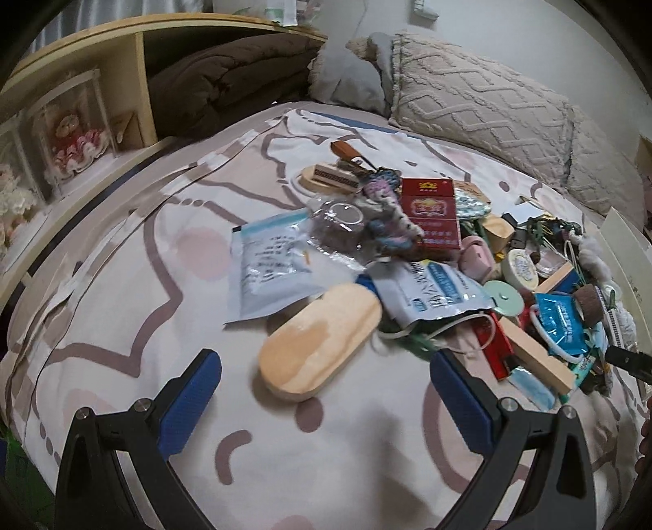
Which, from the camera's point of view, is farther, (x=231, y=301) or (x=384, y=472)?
(x=231, y=301)

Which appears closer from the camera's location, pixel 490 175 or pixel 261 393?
pixel 261 393

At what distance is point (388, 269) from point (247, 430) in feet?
0.468

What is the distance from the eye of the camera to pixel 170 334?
136mm

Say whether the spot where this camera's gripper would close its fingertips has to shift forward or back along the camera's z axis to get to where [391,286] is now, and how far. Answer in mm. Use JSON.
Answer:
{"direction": "forward", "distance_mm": 39}

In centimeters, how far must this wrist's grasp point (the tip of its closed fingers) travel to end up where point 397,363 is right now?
5.6

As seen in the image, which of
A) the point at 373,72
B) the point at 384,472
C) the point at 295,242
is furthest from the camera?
the point at 373,72

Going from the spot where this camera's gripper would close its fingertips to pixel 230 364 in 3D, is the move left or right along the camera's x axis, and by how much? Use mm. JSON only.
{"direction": "left", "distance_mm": 54}

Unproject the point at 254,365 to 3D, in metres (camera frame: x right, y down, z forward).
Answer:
(-0.040, 0.050, 0.136)

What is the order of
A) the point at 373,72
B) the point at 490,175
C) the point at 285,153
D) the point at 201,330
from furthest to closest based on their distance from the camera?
the point at 373,72 → the point at 490,175 → the point at 285,153 → the point at 201,330

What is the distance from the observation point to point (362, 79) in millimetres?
597

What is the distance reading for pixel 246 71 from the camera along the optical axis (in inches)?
15.02

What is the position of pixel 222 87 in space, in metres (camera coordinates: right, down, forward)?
(-0.197, -0.376, 0.352)

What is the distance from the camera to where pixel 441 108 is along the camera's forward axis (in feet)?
1.768

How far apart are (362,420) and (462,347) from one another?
0.306ft

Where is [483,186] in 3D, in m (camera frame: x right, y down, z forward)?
(0.288, -0.167, 0.359)

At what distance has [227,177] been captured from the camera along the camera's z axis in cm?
25.9

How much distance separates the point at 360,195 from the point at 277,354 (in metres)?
0.190

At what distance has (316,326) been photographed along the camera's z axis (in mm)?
136

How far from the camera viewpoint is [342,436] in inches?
4.62

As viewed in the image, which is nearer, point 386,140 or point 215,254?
point 215,254

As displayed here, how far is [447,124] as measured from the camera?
1.851 ft

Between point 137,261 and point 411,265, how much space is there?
22.1 cm

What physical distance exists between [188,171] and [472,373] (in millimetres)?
332

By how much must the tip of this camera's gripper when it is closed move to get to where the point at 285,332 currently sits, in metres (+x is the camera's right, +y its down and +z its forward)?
(-0.020, -0.007, 0.001)

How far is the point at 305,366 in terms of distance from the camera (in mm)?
122

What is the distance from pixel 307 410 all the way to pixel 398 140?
47.5 centimetres
